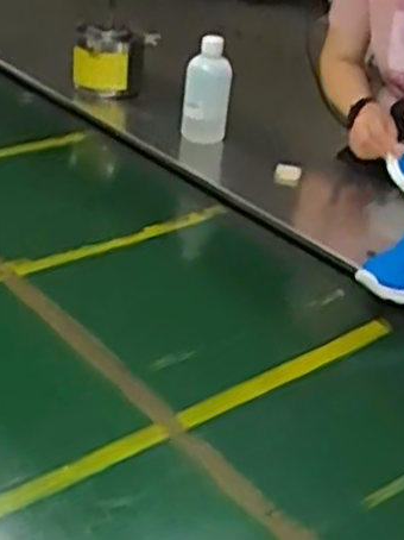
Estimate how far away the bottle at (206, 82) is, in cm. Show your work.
Endpoints: (213, 33), (202, 144)
Physical size ~ 19.0 cm
Size in the image = sqrt((213 - 202)**2 + (144 - 33)**2) = 112 px
Focal length ~ 860 px
Distance from the camera = focal length * physical size / size in the image = 860 * 19.0 / 112 = 145.9 cm
